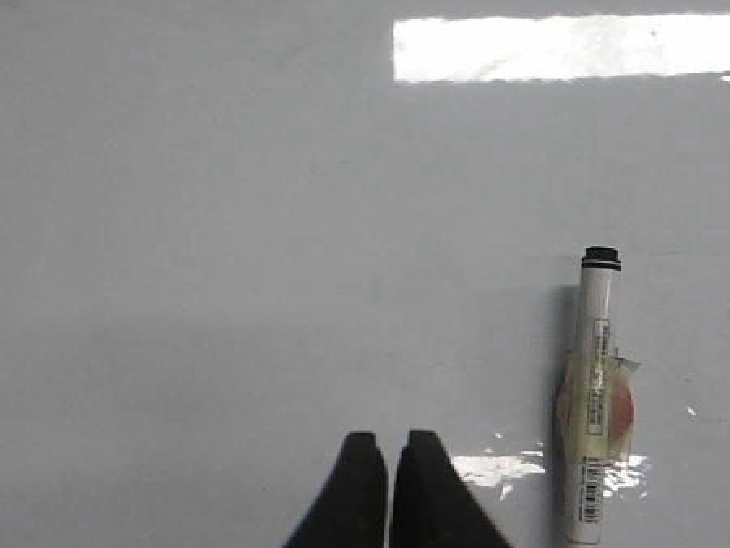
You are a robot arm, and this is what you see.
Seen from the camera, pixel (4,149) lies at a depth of thirty-four centimetres.
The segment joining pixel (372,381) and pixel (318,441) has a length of three centimetres.
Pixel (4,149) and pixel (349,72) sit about fifteen centimetres from each other.
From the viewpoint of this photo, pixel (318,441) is thirty-three centimetres away.
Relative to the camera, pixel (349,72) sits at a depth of thirty-five centimetres.
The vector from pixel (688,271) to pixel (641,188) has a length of four centimetres.
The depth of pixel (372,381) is thirty-three centimetres.
